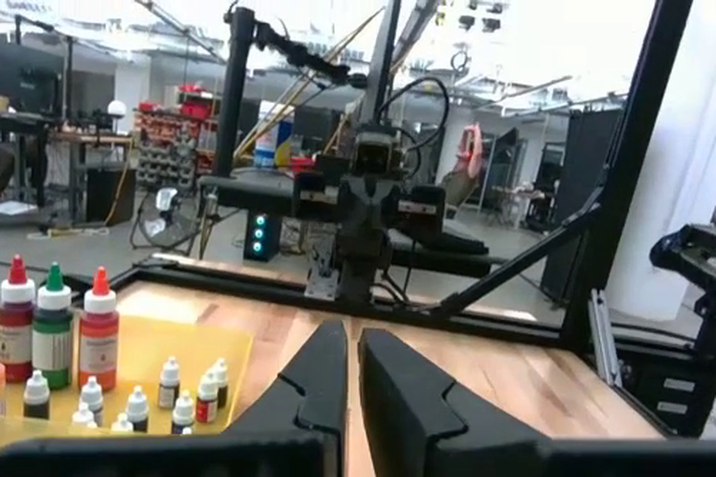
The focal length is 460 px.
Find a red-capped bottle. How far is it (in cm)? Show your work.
Pixel: (97, 364)
Edges: (80, 328), (118, 330)
Apparent size = sqrt((118 - 80)**2 + (330 - 328)**2) = 38 px
Real size ~ 3.3 cm
Depth = focal length * real size / apparent size = 460 * 3.3 / 38 = 39.9 cm
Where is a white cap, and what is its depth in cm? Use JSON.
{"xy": [137, 407], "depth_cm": 35.9}
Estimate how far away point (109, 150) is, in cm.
377.1
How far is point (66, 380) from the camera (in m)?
0.428
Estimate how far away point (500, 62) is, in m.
3.900
